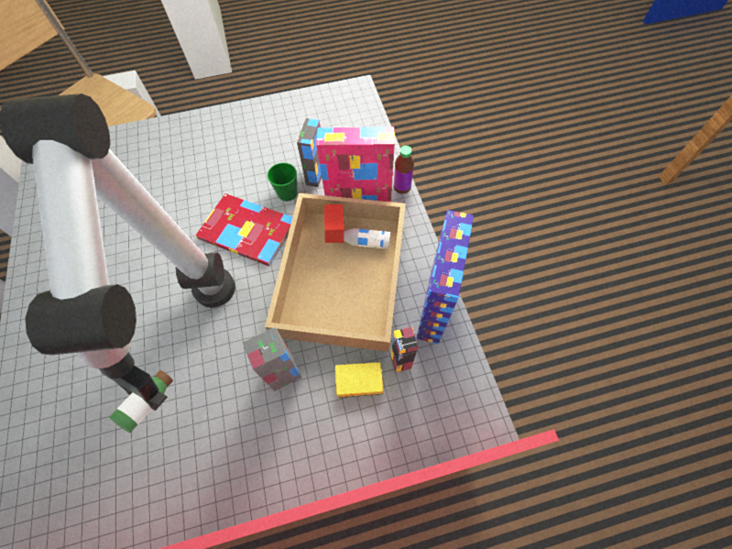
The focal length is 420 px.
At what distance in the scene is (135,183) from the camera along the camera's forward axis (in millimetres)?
693

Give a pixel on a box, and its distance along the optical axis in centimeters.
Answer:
(356, 161), 106.5 centimeters

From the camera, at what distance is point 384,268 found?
1160 millimetres

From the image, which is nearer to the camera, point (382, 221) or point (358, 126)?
point (382, 221)

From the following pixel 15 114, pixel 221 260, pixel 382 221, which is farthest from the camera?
pixel 382 221

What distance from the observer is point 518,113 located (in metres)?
2.357

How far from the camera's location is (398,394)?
1.008 meters

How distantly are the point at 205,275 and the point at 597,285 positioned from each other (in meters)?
1.648

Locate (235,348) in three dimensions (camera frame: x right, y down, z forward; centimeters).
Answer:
(-32.7, 18.6, 106.6)

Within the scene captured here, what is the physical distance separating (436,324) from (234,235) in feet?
2.053

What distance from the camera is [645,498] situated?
1494 mm

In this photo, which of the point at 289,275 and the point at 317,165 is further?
the point at 317,165

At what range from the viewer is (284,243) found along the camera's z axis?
1205 mm

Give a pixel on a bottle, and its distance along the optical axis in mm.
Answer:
(137, 406), 688 mm

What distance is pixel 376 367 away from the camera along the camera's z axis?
39.62 inches

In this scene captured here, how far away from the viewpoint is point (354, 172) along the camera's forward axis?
43.38 inches

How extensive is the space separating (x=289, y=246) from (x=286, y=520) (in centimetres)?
62.9

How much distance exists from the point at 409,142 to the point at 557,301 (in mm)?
1108

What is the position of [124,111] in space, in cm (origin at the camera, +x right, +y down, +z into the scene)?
(-100.6, -67.8, 176.2)
